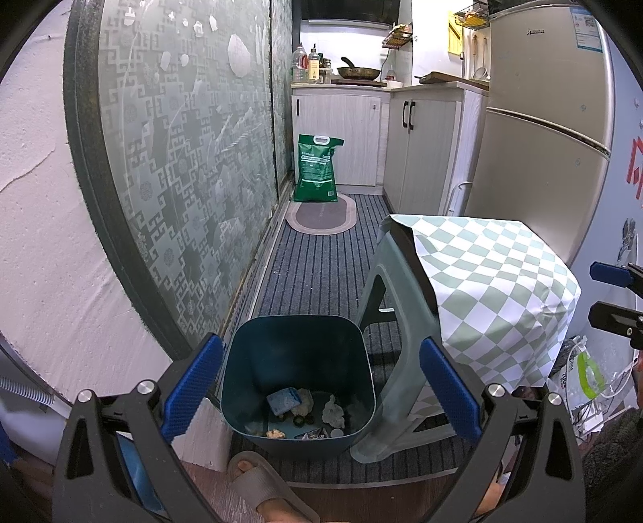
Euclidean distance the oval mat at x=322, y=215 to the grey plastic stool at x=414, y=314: 111.8 cm
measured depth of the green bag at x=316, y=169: 139.3 cm
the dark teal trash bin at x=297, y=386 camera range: 56.4 cm
